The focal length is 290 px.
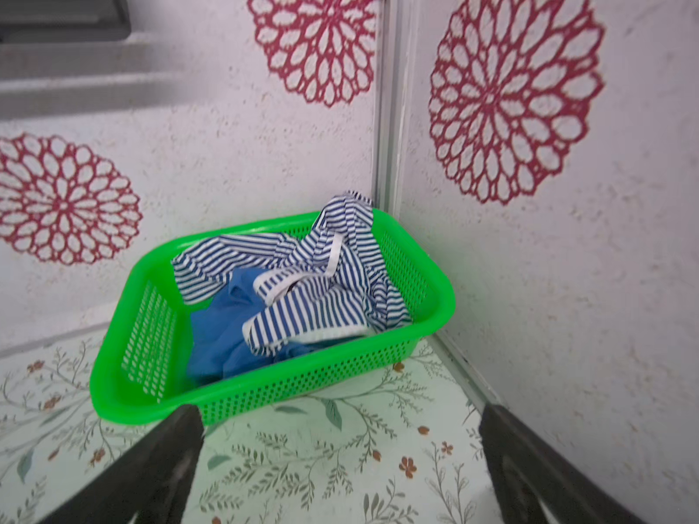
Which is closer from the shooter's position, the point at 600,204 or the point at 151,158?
the point at 600,204

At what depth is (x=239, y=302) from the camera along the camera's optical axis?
0.390m

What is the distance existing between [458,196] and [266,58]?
0.991ft

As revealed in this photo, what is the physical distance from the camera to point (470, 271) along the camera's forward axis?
39.8 cm

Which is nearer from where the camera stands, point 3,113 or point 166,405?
point 166,405

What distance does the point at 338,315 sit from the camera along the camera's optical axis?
356 mm

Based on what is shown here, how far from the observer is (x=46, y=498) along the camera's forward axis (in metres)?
0.274

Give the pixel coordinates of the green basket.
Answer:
[312,381]

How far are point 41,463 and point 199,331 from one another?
182 mm

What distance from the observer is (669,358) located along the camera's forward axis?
0.223 m

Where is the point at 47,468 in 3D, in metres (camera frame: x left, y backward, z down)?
(0.304, -0.292, 0.195)

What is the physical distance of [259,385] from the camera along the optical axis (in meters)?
0.262

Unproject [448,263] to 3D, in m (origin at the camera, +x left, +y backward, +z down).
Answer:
(-0.146, -0.440, 0.002)

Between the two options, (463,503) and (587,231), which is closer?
(587,231)

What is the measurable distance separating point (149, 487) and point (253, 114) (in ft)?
1.382

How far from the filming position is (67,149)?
13.49 inches

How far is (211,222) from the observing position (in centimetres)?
46.1

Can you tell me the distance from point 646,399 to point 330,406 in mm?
284
